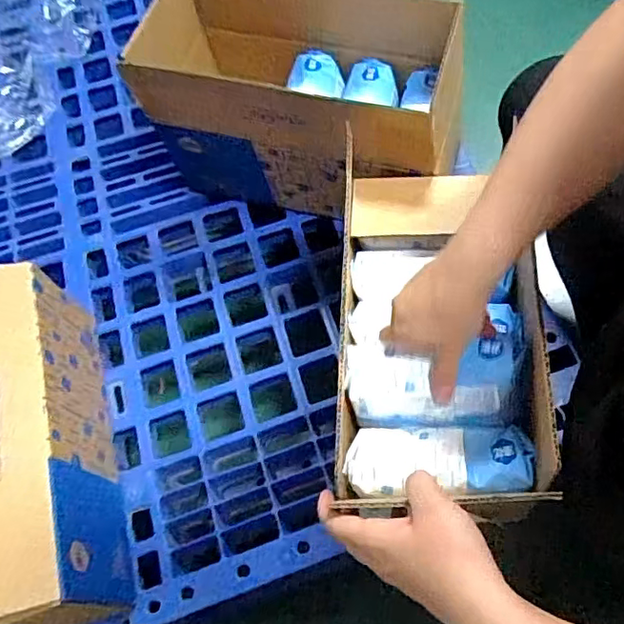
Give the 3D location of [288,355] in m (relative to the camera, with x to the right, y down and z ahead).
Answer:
(-0.018, 0.052, 0.649)

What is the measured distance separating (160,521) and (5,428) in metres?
0.165

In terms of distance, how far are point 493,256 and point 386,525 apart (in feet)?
0.634

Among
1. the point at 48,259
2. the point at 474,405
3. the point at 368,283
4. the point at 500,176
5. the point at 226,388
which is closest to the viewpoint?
the point at 500,176

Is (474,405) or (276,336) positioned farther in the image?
(276,336)

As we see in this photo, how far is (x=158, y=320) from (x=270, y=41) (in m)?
0.362

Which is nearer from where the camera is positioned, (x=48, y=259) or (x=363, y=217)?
(x=363, y=217)

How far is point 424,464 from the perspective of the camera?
45.4cm

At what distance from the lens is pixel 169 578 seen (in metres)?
0.568

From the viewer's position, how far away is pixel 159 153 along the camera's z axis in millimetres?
818

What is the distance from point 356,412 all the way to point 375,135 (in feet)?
0.892

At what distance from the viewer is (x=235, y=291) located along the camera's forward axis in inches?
28.35

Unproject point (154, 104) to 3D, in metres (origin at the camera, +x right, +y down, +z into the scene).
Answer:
(-0.150, -0.210, 0.643)

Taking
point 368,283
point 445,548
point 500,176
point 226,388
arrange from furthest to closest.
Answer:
point 226,388 → point 368,283 → point 500,176 → point 445,548

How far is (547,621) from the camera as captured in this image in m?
0.284

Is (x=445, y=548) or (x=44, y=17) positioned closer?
(x=445, y=548)

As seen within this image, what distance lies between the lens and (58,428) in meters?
0.545

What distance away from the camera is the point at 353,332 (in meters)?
0.544

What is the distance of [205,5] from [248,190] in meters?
0.211

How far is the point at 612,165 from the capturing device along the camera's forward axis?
34.6 cm

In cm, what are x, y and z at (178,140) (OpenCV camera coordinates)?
(-16.0, -21.9, 80.5)

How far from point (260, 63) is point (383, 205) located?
306 millimetres

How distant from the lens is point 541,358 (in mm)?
451
